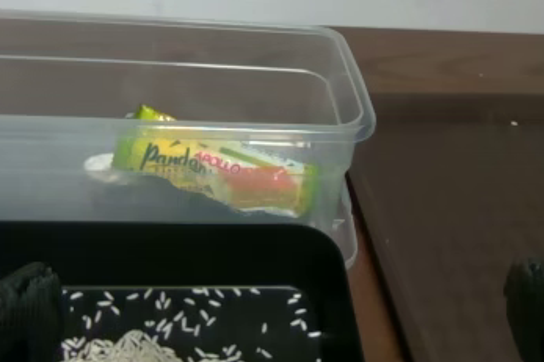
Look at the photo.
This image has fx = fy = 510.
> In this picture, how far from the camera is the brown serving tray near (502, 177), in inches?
15.3
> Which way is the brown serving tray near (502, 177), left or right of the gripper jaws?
right
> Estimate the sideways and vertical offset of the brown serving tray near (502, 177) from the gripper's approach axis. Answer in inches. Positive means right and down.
6.7, 5.8
